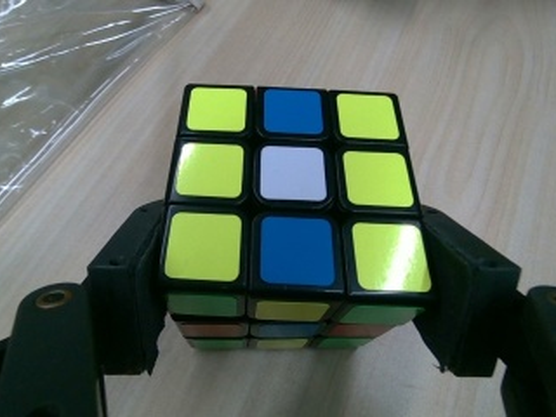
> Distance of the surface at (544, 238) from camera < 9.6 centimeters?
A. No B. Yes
A. No
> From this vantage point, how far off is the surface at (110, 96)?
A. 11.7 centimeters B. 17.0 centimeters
B. 17.0 centimeters
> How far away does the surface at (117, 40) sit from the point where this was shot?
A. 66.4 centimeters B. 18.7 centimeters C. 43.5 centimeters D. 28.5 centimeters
B. 18.7 centimeters
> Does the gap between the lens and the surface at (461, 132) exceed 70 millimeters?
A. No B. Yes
B. Yes
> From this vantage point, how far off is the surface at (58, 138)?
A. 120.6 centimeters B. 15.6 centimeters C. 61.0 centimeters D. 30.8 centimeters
B. 15.6 centimeters
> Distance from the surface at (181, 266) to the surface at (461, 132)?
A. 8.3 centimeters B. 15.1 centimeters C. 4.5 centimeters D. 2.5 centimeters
B. 15.1 centimeters
